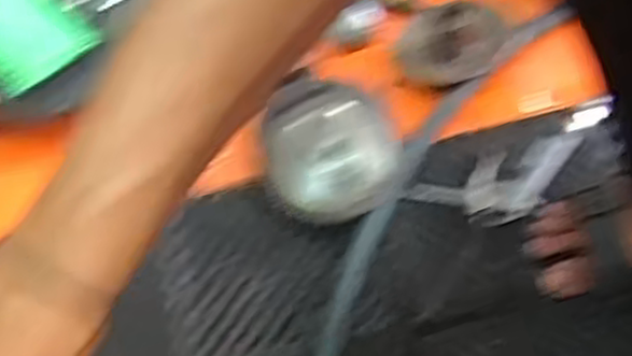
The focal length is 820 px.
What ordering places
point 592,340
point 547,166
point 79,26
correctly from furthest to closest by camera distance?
point 79,26
point 547,166
point 592,340

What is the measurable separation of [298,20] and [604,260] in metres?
0.419

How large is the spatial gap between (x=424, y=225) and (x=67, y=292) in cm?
44.6

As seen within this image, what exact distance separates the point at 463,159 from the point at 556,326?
0.178 meters

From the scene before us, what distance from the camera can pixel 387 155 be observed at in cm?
73.3

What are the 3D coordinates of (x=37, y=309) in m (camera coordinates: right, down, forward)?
(-0.103, 0.048, 0.307)

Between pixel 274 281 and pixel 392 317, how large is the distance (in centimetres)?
11.3

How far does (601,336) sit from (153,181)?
446 millimetres

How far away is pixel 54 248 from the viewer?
0.310 m

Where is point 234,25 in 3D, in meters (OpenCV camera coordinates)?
(-0.031, -0.057, 0.313)

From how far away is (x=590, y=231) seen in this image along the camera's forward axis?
658mm

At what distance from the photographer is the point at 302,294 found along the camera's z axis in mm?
712

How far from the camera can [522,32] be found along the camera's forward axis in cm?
79.6

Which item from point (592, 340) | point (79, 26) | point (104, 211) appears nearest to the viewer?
point (104, 211)

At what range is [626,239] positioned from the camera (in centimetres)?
64.6

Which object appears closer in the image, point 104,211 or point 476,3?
point 104,211

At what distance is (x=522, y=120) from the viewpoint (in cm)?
76.3

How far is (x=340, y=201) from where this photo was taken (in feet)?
2.357

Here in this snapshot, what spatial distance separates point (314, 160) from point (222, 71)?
410 mm

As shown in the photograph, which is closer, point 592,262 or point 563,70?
point 592,262

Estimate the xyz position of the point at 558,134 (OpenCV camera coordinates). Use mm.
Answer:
(217, -39, 731)

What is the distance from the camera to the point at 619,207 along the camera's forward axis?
0.656 meters

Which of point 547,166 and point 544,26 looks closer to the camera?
point 547,166
